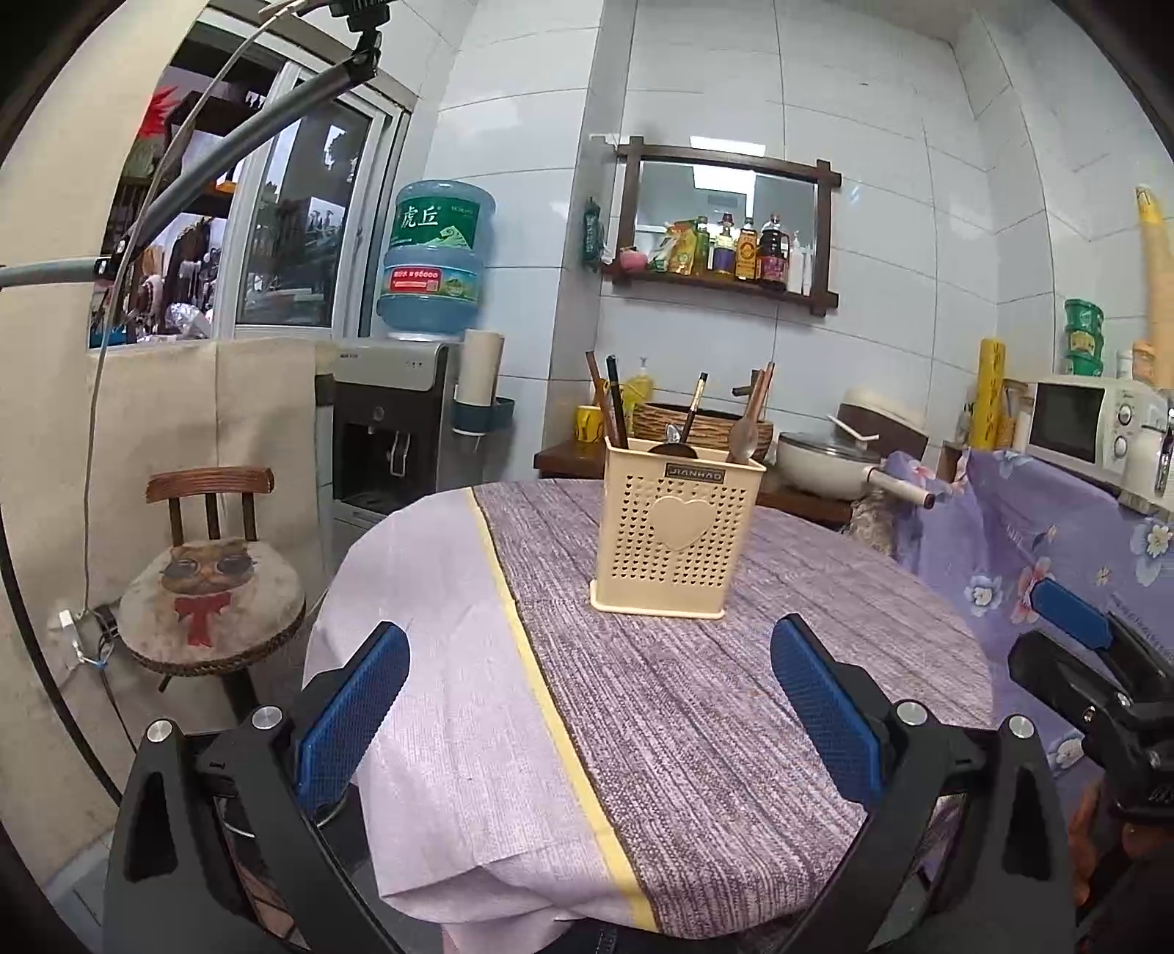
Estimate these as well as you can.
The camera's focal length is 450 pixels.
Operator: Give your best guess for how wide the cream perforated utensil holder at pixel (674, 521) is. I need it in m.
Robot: about 0.132 m
